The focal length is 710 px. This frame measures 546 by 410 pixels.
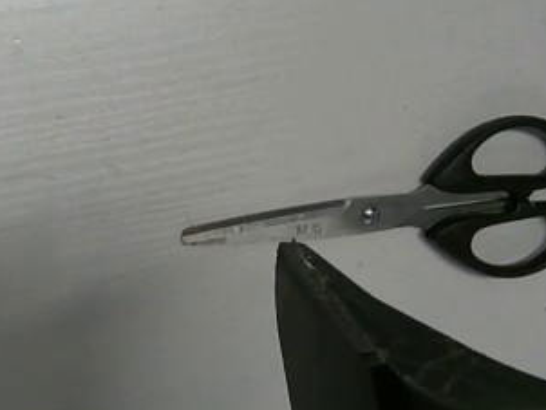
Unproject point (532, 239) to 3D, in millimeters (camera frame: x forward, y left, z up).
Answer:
(310, -104, -14)

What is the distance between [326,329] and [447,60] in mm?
197

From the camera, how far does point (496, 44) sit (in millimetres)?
286

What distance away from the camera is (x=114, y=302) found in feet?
0.831

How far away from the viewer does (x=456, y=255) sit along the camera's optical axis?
29.2 centimetres

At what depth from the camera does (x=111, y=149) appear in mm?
242

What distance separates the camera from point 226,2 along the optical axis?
0.246 meters

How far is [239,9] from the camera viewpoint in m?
0.248

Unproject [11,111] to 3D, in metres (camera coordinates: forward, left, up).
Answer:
(0.227, 0.087, 0.032)

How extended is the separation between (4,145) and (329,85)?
119 mm

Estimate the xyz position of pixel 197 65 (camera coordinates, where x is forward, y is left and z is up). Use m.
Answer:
(0.247, 0.026, 0.049)

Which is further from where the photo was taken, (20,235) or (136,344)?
(136,344)

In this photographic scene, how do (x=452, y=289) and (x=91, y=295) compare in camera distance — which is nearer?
(x=91, y=295)

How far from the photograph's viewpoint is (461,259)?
293 millimetres

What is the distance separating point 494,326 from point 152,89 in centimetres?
17.4

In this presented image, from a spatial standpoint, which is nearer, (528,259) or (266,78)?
(266,78)

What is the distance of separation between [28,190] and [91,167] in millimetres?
23

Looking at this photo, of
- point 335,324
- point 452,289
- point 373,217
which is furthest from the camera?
point 452,289

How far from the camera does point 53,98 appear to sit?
0.759 feet

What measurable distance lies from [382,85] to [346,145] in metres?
0.026

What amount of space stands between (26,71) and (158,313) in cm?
9.9

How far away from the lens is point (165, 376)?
266 millimetres

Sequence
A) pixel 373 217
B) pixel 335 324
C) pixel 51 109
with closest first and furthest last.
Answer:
pixel 335 324 < pixel 51 109 < pixel 373 217
